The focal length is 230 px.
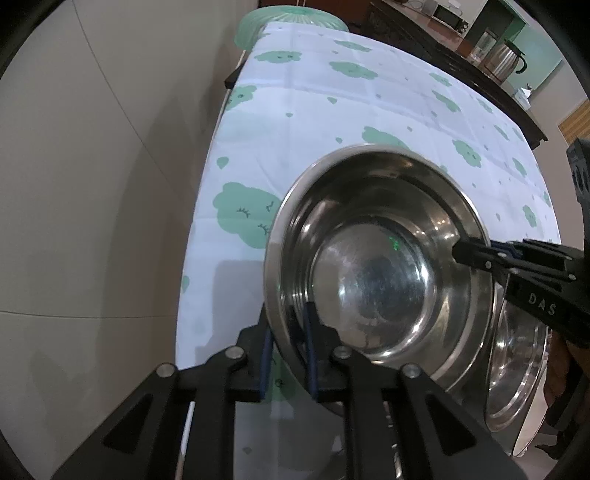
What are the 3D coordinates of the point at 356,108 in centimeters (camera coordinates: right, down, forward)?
(7.8, -16.6, 21.5)

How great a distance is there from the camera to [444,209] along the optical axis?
0.150m

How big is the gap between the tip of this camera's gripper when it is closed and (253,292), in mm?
38

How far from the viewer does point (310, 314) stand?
0.109 metres

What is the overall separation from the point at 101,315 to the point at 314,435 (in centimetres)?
40.9

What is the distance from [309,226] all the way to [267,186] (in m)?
0.059

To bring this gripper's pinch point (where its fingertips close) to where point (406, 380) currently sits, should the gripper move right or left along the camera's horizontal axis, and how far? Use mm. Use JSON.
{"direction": "right", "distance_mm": 40}

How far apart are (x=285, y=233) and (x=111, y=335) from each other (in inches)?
17.76

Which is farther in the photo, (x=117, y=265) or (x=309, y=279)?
(x=117, y=265)

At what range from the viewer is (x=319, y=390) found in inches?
2.54

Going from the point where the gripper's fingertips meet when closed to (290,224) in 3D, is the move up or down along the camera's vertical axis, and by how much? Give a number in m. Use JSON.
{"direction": "up", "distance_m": 0.049}

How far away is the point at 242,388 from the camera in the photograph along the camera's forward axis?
0.065 metres

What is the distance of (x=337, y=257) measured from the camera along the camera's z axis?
0.169 m

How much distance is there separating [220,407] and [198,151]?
939 mm

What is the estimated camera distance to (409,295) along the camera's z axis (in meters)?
0.169

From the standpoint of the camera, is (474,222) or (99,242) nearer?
(474,222)

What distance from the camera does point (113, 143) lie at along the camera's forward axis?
0.296 metres

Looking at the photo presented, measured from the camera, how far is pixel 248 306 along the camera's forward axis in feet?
0.511

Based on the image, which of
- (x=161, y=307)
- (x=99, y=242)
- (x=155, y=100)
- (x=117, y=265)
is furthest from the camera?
(x=161, y=307)

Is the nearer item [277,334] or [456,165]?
[277,334]

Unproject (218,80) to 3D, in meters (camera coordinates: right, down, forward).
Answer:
(-0.344, -0.836, 0.826)

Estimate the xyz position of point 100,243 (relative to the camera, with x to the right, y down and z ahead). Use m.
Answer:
(-0.346, -0.016, 0.309)

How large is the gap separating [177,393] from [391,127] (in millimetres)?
293

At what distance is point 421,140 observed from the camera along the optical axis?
0.708ft

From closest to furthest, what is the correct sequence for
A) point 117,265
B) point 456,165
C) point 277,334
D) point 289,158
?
point 277,334
point 289,158
point 456,165
point 117,265

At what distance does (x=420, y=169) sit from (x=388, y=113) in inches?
5.49

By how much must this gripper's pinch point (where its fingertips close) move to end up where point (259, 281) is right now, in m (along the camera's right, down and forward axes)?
(-0.021, -0.014, 0.030)
